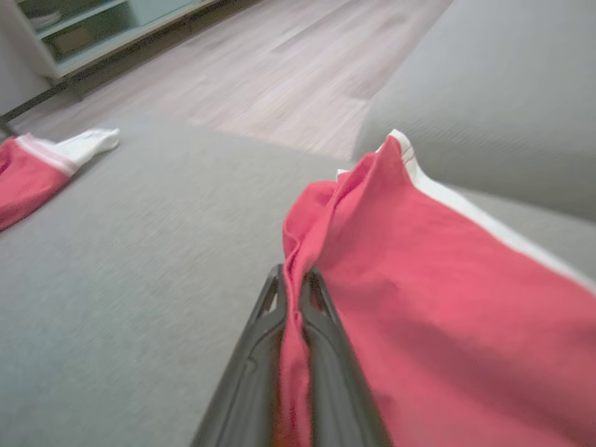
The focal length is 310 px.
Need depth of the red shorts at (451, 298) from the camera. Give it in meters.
Approx. 0.179 m.
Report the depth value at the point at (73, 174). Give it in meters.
Approx. 0.395 m.
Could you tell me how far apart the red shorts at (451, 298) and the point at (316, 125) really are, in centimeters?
Approx. 99.9 cm.
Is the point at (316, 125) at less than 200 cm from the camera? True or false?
True.
